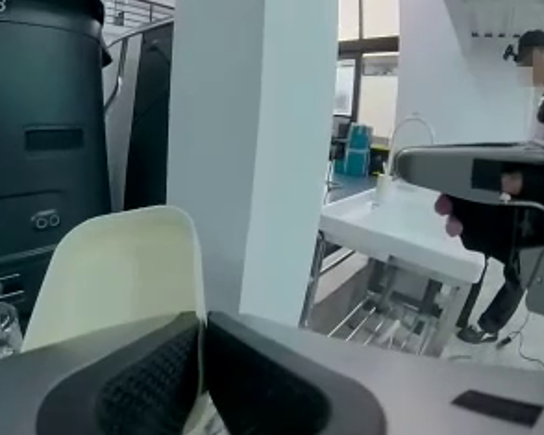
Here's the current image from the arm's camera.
Depth of the surface at column 208, row 86 from the viewer? Report lengths in m.
0.40 metres

I need to know if the surface at column 372, row 156 is closer than 9 metres to the camera. Yes or no?
yes

please estimate depth for the surface at column 132, row 15
Report lengths in m.
4.01 metres

Please tell me the depth of the surface at column 378, row 62 as seen from the camera. Report lengths in m.
4.90 metres

Tell me: the surface at column 319, row 271 or the surface at column 359, row 110, which is nearer the camera?
the surface at column 319, row 271

Estimate the camera's range to the surface at column 39, row 130. Report lengths in m.
0.37 metres

